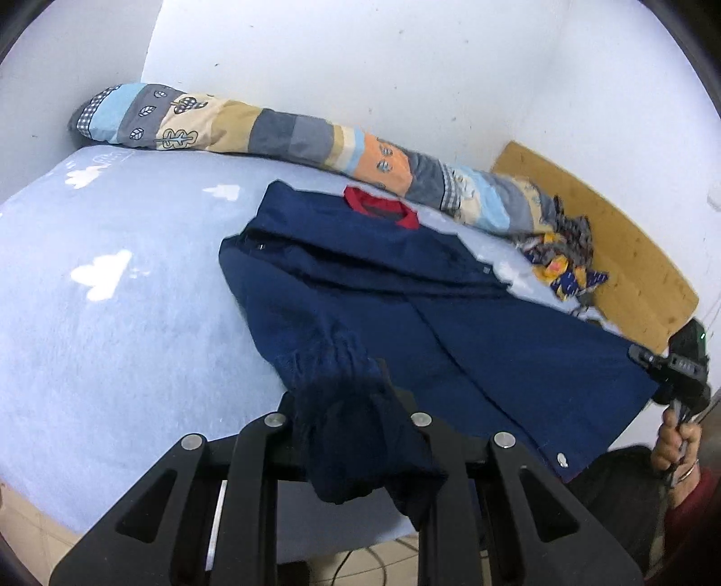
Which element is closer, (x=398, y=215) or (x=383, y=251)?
(x=383, y=251)

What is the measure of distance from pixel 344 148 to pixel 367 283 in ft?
1.67

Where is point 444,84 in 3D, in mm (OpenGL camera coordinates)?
(449, 977, -944)

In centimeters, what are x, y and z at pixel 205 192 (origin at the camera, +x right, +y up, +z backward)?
(-24.6, 18.2, -41.4)

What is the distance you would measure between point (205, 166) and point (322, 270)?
442mm

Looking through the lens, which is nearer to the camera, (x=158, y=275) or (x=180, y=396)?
(x=180, y=396)

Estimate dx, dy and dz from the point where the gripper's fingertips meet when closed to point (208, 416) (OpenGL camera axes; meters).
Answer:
(-0.099, -0.052, -0.038)

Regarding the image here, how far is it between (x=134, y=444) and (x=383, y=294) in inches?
10.98

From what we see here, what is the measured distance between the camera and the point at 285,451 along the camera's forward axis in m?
0.07

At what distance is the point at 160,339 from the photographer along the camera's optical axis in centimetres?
19.6

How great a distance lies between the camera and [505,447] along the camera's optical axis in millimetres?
60

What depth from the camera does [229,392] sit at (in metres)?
0.19

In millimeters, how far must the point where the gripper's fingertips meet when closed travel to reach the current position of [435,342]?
170

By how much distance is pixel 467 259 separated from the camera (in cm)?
46.1

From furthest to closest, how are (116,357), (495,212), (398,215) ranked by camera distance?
(495,212) → (398,215) → (116,357)

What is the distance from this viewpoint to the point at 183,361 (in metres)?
0.19

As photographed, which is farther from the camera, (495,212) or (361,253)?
(495,212)

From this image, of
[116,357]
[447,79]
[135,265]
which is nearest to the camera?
[116,357]

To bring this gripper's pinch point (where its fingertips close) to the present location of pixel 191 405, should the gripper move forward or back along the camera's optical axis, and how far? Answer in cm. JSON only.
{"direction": "forward", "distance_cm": 3.8}

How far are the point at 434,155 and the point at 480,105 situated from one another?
39.3cm

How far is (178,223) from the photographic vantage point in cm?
32.2

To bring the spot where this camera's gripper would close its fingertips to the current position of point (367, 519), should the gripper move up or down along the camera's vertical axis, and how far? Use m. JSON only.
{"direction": "down", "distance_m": 0.121}

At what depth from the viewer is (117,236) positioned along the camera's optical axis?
0.856ft

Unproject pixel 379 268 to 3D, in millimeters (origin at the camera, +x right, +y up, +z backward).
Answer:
(37, 32, -321)

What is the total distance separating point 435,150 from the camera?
118.8cm

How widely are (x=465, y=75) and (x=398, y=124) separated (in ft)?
1.48

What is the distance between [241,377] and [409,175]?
702 mm
